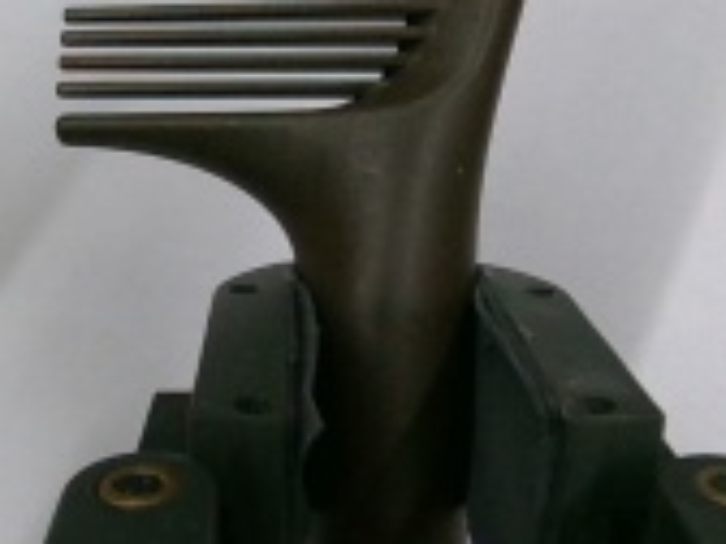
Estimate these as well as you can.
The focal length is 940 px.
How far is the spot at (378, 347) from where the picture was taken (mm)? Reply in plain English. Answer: The spot at (378, 347) appears at a camera distance of 95 mm.
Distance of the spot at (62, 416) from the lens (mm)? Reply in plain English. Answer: From the lens, the spot at (62, 416) is about 160 mm away.
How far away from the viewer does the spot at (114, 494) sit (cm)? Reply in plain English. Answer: Seen from the camera, the spot at (114, 494) lies at a depth of 7.0 cm.
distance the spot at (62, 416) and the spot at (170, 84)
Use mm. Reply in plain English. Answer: The real-world distance between the spot at (62, 416) and the spot at (170, 84) is approximately 83 mm.
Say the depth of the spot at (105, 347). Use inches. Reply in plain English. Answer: The depth of the spot at (105, 347) is 6.5 in.
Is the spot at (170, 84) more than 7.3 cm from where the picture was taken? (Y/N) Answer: Y
